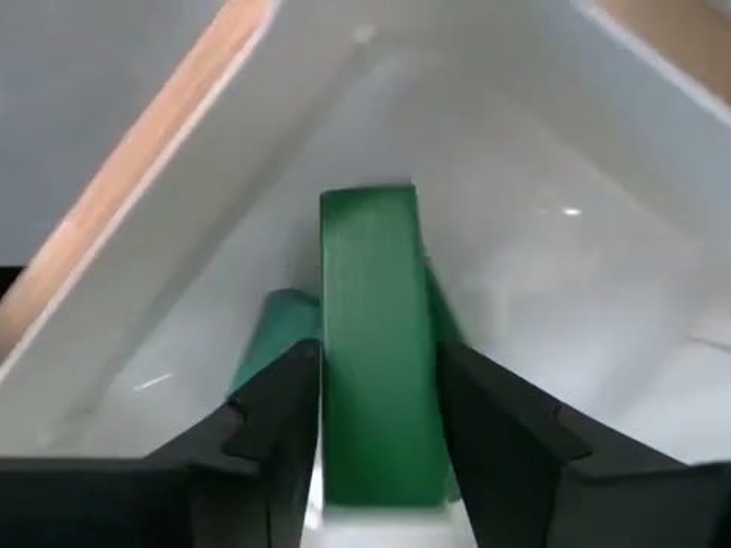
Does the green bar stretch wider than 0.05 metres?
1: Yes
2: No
2

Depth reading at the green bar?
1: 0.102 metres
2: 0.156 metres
1

